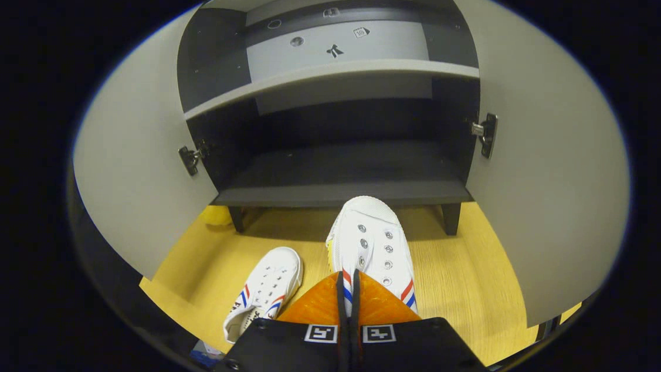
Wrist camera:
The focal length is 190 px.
> If you stretched a string from the surface at (255, 200) straight to the white shoe at (368, 234), how long would it be? Tell me briefly.
approx 0.207 m
> Checking: how far is the surface at (281, 128) from my camera right now? Tell me briefly.
0.534 m from the camera.
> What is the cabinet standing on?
a yellowish wooden surface
> Depth to the white shoe at (368, 234), please. Tell me briefly.
It's roughly 0.160 m from the lens.
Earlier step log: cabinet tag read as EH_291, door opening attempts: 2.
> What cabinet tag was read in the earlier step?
EH_291
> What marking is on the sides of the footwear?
red and blue stripes
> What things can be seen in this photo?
open cabinet, two shoes, gripper, wooden surface
